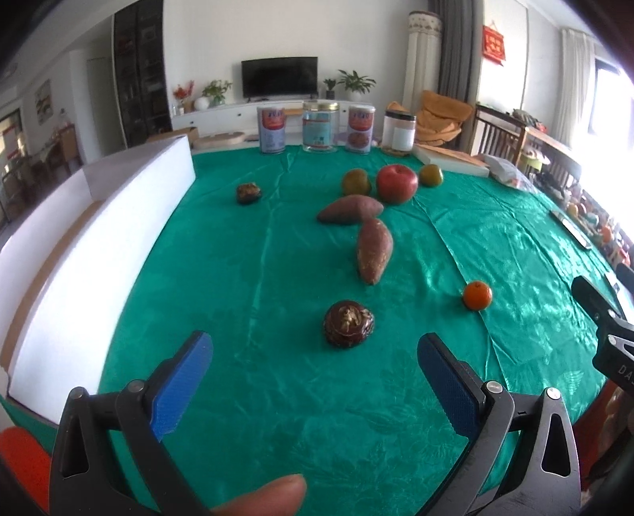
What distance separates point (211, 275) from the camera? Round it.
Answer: Somewhere near 25 cm.
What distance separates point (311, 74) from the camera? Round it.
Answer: Somewhere near 223 cm.
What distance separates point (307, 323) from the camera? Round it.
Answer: Somewhere near 21 cm.
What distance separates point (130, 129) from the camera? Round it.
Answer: Somewhere near 222 cm.
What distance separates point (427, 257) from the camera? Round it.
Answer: Somewhere near 29 cm.
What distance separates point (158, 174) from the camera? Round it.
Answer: Somewhere near 29 cm.
